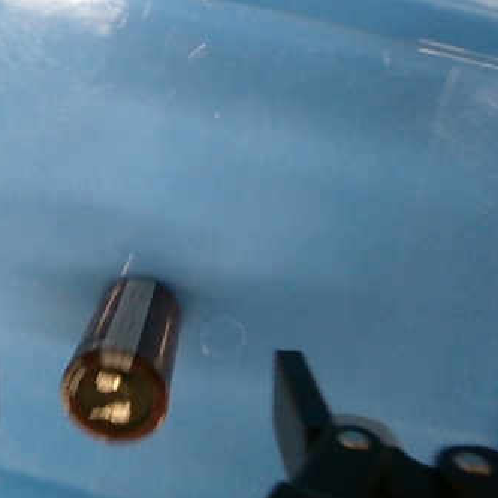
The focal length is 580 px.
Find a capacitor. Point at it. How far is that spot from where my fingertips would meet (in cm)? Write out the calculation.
Where the fingertips would meet: at (132, 391), depth ~ 16.4 cm
Capacitor: at (115, 383), depth ~ 15.3 cm
Ahead = object depth - fingertip depth = 15.3 - 16.4 = -1.1 cm
Right of the fingertips ~ -0.4 cm
Down from the fingertips ~ -0.6 cm
Distance = sqrt(ahead**2 + right**2 + down**2) = sqrt((-1.1)**2 + (-0.4)**2 + (-0.6)**2) = 1.3 cm
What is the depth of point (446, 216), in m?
0.180
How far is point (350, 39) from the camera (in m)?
0.168
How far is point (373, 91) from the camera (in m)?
0.172
